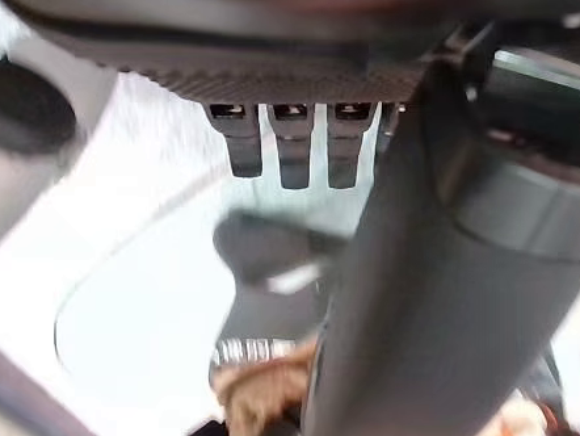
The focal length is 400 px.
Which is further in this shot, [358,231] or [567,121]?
[358,231]

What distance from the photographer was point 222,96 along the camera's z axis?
8.8 centimetres

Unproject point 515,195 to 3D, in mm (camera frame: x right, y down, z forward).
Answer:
(32, -3, 54)

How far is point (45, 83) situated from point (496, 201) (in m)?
0.344

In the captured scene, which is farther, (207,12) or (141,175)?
(141,175)

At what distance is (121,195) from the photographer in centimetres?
62.0

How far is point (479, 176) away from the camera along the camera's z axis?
55 mm

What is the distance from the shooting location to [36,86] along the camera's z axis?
30.3 centimetres

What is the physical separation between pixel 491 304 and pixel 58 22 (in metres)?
0.078

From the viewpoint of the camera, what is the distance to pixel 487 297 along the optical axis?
6.5 centimetres

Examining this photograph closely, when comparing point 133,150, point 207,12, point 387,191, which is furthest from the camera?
point 133,150

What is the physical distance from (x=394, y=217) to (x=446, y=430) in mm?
59

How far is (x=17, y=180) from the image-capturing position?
0.275 meters

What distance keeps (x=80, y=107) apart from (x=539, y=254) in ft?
1.167

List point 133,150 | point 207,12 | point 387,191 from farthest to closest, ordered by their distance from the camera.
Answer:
point 133,150, point 387,191, point 207,12

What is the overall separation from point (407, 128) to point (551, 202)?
0.085ft

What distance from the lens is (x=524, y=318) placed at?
2.60 inches

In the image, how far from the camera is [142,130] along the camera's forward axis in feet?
1.798

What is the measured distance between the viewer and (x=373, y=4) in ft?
0.158

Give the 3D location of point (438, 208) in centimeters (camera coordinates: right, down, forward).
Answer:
(2.4, -0.1, 6.2)

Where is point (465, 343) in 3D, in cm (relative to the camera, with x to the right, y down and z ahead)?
(3.3, 2.4, 7.4)

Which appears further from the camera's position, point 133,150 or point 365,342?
point 133,150

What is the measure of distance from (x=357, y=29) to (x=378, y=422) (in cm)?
9.3
